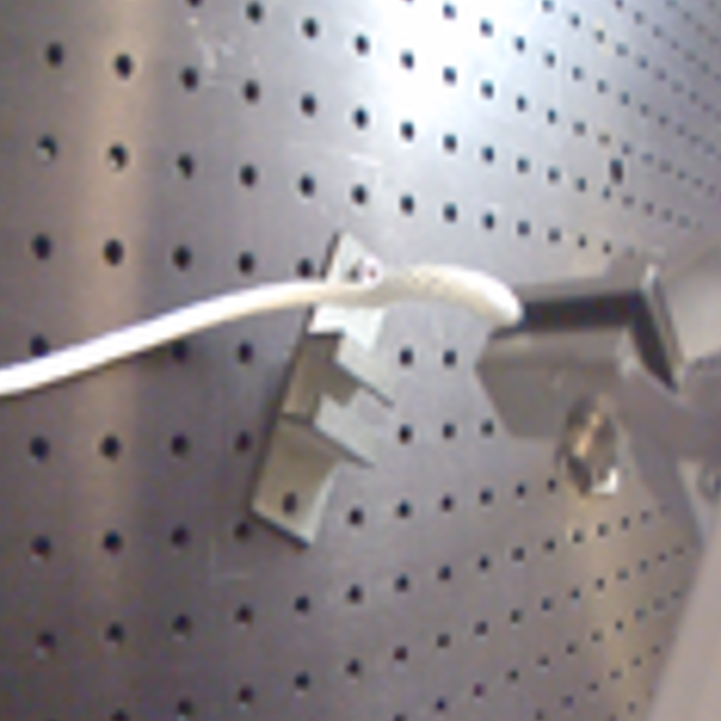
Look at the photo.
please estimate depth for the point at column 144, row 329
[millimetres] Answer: roughly 205 millimetres
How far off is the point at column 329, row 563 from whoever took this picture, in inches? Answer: roughly 10.0 inches
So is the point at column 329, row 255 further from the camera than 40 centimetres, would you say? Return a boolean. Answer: false
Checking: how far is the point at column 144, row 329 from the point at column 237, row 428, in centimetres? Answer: roughly 4.5 centimetres
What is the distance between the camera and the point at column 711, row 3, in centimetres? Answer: roughly 45.8 centimetres
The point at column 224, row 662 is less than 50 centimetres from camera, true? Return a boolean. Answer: true
